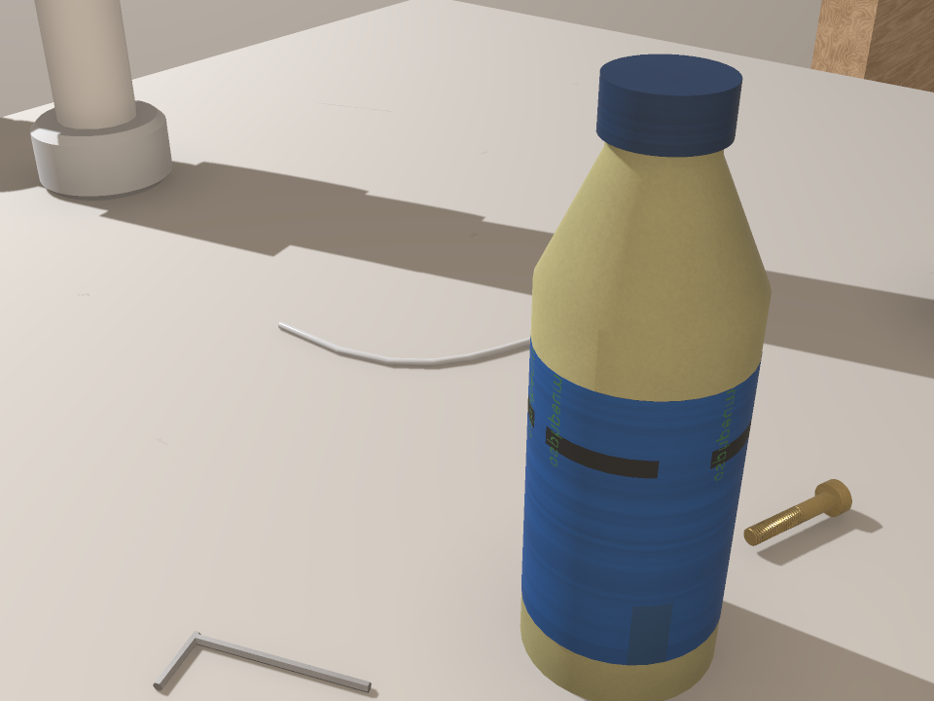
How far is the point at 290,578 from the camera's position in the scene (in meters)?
0.34

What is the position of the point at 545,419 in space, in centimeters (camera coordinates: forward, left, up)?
(26.6, -1.9, -1.6)

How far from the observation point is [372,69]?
31.07 inches

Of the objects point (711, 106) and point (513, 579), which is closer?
point (711, 106)

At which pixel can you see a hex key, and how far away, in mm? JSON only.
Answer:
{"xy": [260, 658], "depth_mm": 307}

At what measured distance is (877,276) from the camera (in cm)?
51.2

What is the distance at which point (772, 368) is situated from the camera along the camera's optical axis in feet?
1.45

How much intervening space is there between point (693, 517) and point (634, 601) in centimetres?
2.8

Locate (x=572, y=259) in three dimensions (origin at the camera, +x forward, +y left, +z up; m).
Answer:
(0.247, -0.023, 0.020)

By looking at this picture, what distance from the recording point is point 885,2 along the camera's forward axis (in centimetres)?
244.6

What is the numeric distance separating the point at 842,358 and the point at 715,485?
20.8 centimetres

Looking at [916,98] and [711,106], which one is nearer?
[711,106]

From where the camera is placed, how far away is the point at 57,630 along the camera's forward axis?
0.32m

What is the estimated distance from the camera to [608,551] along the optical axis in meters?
0.27

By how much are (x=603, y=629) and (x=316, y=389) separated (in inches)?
7.12

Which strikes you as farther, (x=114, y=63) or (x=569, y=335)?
(x=114, y=63)

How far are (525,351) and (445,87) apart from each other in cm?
35.2

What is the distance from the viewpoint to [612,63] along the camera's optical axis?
0.24 m
